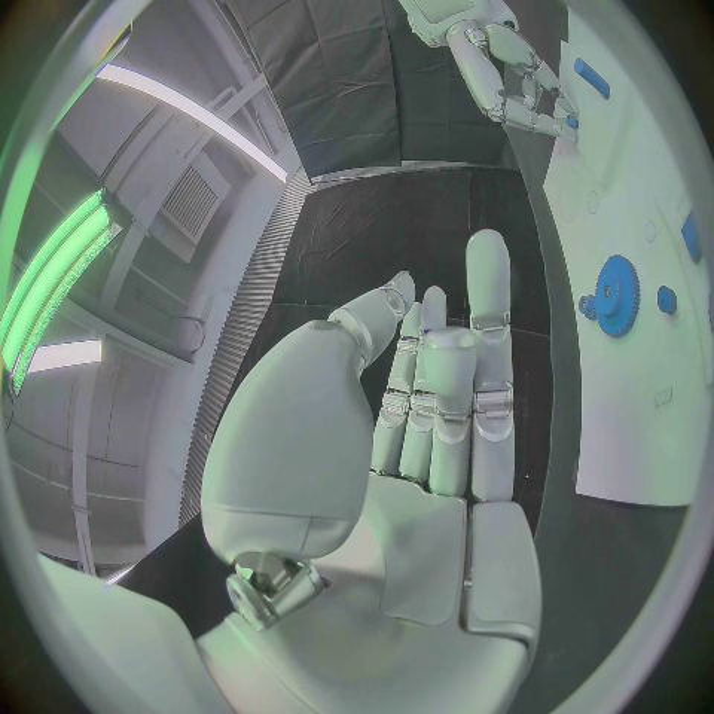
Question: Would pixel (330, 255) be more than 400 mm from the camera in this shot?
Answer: Yes.

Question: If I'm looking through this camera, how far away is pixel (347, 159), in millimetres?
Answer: 1003 mm.

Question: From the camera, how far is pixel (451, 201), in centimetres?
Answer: 79.8 cm.

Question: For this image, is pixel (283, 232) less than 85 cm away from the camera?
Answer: No.

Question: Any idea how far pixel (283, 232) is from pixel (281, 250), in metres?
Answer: 0.151 m.

